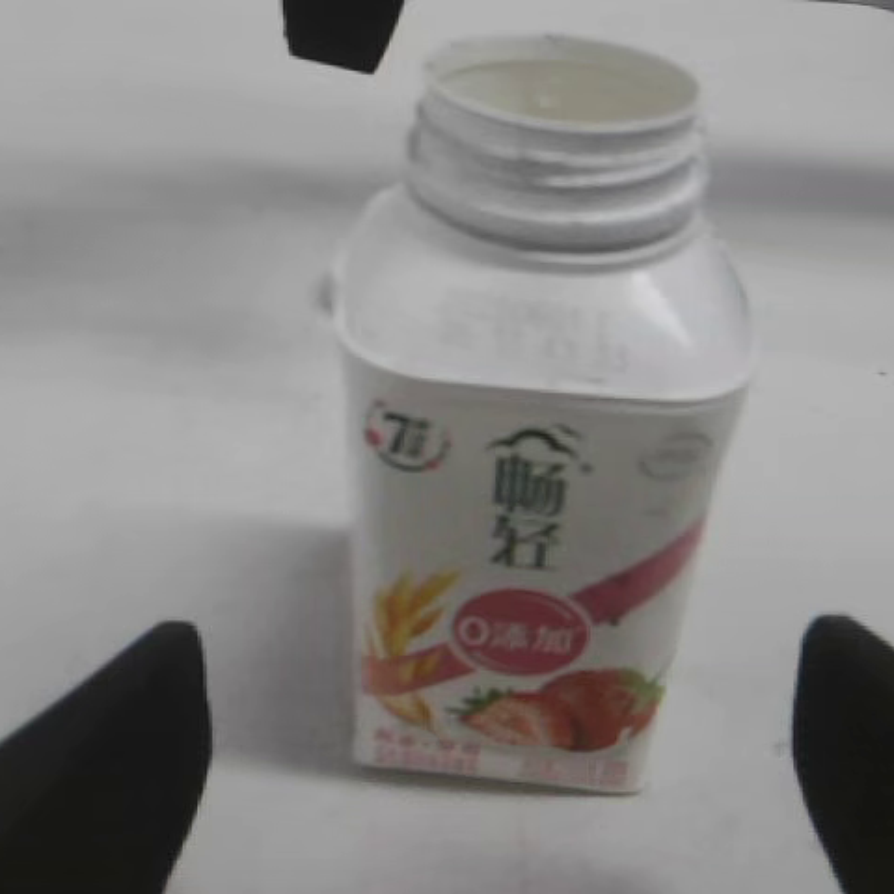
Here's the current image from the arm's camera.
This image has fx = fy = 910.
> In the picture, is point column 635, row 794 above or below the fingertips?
Below.
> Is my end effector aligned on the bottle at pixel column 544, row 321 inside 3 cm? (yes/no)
No.
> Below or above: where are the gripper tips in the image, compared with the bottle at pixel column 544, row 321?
Below.
